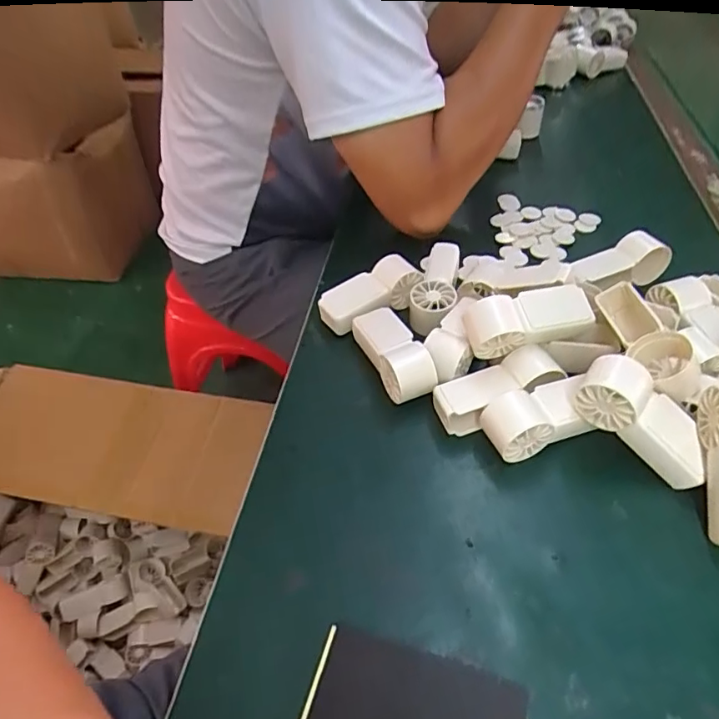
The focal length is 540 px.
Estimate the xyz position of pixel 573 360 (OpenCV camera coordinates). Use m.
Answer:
(0.166, 0.001, 0.416)

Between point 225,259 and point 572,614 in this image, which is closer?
point 572,614

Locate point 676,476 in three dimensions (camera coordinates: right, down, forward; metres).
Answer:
(0.203, 0.075, 0.344)

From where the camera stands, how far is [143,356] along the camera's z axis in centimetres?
138.1

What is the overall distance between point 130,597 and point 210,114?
66.4cm

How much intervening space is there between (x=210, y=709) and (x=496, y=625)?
0.154m

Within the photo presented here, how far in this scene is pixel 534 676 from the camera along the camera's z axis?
273 millimetres

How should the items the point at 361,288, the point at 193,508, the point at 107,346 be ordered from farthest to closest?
the point at 107,346
the point at 193,508
the point at 361,288

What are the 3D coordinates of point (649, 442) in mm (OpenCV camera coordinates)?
(183, 53, 339)

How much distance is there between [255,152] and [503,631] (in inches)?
20.79

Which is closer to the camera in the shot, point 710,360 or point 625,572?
point 625,572

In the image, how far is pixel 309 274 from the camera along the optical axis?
2.217ft

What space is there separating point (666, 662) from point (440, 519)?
0.137 meters

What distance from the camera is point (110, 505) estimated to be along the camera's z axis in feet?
2.316

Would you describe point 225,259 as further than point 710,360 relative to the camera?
Yes

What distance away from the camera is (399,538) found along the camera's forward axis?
33.5 centimetres

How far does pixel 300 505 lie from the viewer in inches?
13.98

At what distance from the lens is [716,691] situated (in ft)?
0.882

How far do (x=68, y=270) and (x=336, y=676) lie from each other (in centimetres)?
142.9

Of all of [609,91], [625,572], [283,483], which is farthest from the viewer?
[609,91]

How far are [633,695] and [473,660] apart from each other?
0.080 meters

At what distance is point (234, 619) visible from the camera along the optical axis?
0.298 metres

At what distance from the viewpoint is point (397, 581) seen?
0.312 metres
